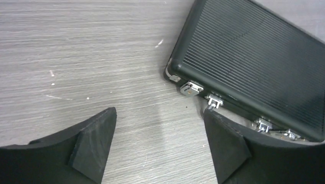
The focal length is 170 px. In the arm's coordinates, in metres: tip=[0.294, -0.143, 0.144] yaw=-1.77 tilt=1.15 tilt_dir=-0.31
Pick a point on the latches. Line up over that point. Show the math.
Latches: at (190, 89)
Spot straight below the gripper: (141, 123)
Error right in the image ≈ 0.072 m
Error up in the image ≈ 0.052 m
Image right, in the arm's axes = (cos(yaw), sin(yaw)) = (cos(-1.77), sin(-1.77)) = (-0.198, -0.980)
Image up, in the arm's axes = (-sin(yaw), cos(yaw)) = (0.980, -0.198)
Move = error right · image right + error up · image up = 0.072 · (-0.198, -0.980) + 0.052 · (0.980, -0.198) = (0.037, -0.081) m
New position = tip + move = (0.294, -0.143) + (0.037, -0.081) = (0.331, -0.224) m
Distance to move = √(0.037² + (-0.081)²) = 0.089 m
Lined up before the move (within 0.02 m)? 0.089 ≥ 0.02, so no
